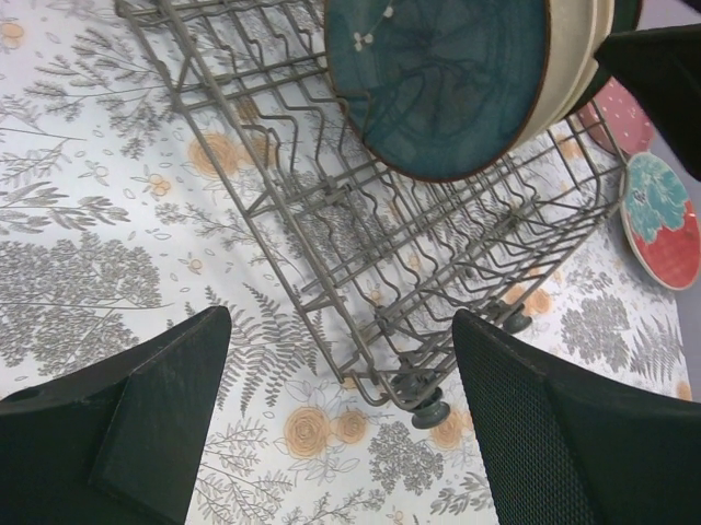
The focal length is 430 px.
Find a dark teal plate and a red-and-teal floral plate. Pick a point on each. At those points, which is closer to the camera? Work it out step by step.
Dark teal plate: pixel (439, 88), depth ~ 33.4 cm
Red-and-teal floral plate: pixel (661, 223), depth ~ 67.4 cm
Comparison: 33.4 < 67.4
Closer to the camera: dark teal plate
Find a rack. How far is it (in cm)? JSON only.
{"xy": [441, 248], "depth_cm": 45.2}
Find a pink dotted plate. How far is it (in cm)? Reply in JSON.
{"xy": [631, 128], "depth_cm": 69.0}
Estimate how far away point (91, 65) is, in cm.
31.9
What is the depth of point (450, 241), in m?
0.460
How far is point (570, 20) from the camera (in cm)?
32.6
